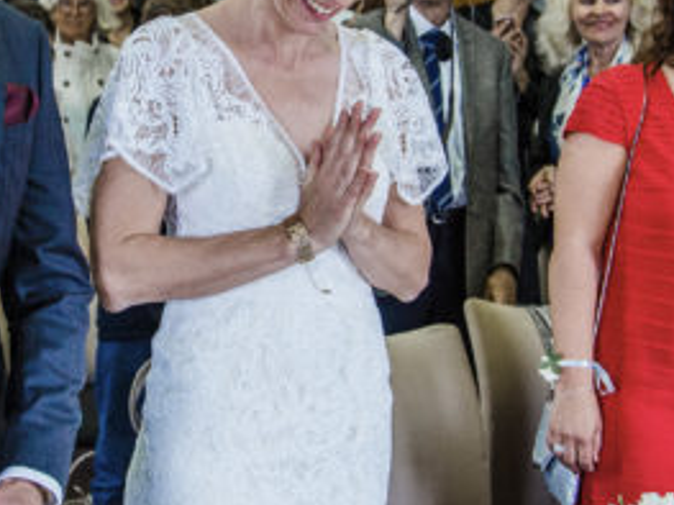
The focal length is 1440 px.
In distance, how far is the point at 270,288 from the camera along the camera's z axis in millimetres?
2029

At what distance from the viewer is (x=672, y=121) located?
248 cm

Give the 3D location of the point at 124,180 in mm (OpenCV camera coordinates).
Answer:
(-296, -100, 2018)

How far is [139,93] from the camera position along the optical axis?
2.02 metres

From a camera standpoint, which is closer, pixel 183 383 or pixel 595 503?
pixel 183 383

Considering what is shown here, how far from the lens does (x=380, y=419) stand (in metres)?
2.12

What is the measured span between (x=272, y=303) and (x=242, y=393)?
13 cm

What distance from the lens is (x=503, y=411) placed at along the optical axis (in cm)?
269

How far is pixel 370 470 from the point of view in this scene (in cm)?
211

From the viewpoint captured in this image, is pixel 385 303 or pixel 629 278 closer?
pixel 629 278

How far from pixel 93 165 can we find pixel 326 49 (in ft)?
1.27

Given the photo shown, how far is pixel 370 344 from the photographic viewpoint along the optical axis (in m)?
2.11

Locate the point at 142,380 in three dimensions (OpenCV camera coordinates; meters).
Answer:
(-0.31, 0.20, 2.33)

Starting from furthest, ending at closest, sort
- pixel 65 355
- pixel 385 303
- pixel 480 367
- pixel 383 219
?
pixel 385 303
pixel 480 367
pixel 383 219
pixel 65 355

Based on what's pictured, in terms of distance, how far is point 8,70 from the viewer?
67.7 inches

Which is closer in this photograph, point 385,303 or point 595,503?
point 595,503

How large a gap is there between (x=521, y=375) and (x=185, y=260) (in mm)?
953

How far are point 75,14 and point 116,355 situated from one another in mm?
2786

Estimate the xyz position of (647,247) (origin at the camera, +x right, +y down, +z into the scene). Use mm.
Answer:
(532, -9, 2469)

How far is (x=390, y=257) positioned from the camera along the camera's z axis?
209 cm

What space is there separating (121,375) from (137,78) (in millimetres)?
1276

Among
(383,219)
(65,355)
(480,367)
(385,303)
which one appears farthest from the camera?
(385,303)

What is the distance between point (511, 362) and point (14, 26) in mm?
1277
